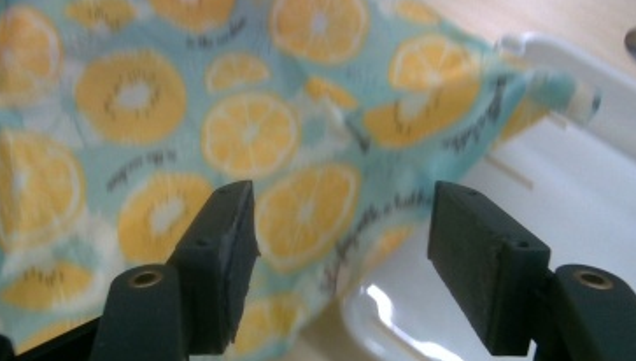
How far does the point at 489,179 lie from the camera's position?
22.1 cm

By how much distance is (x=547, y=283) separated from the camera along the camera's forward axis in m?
0.070

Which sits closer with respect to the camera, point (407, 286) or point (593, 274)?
point (593, 274)

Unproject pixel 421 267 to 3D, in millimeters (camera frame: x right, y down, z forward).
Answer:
(52, 44, 194)

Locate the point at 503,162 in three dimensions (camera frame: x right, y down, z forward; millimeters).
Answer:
(109, -11, 227)

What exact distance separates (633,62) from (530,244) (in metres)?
0.281

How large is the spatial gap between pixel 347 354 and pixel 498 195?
12.1 cm

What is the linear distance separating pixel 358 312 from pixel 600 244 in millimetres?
138

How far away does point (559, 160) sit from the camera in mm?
230

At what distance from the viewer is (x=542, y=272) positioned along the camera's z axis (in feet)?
0.233

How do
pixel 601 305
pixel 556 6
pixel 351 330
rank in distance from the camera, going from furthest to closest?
1. pixel 556 6
2. pixel 351 330
3. pixel 601 305

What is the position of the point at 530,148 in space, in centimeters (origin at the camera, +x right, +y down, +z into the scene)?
(12.8, -2.0, 23.2)

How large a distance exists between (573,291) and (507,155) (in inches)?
7.19

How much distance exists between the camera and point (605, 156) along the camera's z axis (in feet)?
0.760

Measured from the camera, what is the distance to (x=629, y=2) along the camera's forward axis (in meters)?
0.292

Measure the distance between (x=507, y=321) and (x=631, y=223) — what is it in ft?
0.651

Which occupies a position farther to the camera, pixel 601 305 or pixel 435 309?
pixel 435 309

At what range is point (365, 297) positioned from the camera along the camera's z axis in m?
0.184

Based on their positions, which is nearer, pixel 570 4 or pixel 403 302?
pixel 403 302

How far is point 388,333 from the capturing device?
0.178 meters

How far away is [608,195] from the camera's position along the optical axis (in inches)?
8.70

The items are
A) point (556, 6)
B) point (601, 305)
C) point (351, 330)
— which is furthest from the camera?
point (556, 6)
